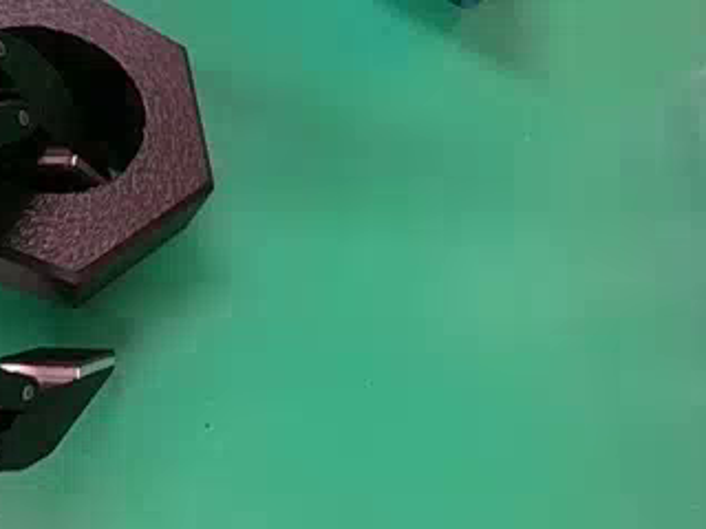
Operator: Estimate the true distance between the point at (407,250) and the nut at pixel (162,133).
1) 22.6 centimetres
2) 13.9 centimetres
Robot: 2
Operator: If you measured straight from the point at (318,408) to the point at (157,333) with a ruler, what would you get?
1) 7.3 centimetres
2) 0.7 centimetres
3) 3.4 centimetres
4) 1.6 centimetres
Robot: 1
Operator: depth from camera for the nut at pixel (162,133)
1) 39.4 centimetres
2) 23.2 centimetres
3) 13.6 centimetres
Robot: 3
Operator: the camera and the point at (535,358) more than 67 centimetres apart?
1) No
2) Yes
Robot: 1
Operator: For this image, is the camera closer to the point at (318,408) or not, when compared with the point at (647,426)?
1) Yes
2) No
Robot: 1
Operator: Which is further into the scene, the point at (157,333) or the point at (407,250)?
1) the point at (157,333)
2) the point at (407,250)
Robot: 2
